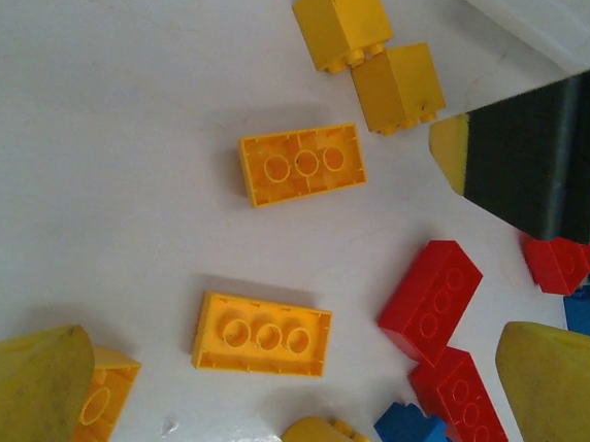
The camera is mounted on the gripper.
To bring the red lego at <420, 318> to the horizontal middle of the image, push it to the left.
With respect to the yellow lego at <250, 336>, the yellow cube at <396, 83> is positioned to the right in the frame.
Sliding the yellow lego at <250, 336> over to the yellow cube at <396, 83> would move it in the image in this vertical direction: up.
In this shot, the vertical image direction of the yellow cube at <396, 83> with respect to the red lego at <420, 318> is up.
